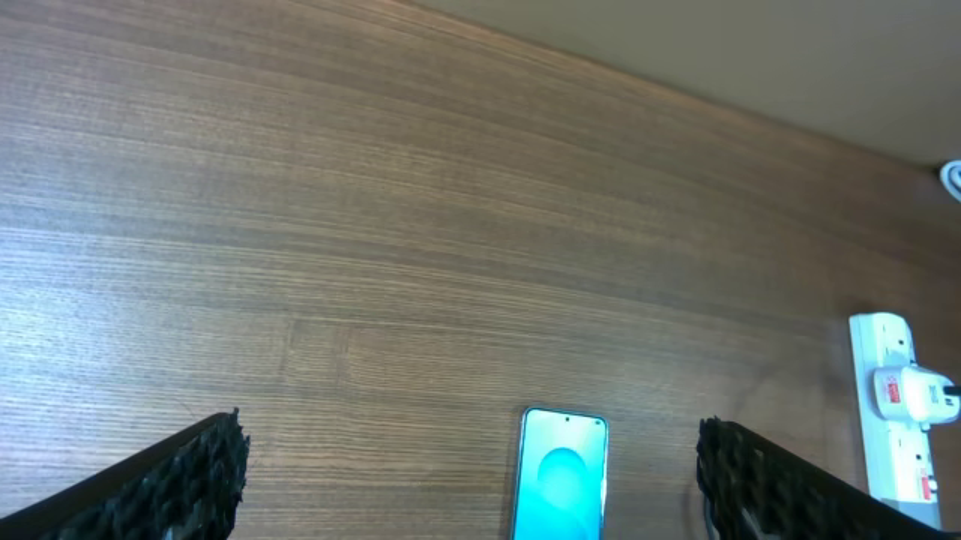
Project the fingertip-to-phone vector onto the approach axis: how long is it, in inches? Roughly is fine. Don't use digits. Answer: Eight inches.
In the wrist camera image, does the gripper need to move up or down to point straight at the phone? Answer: Down.
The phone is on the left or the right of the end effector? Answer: Right.
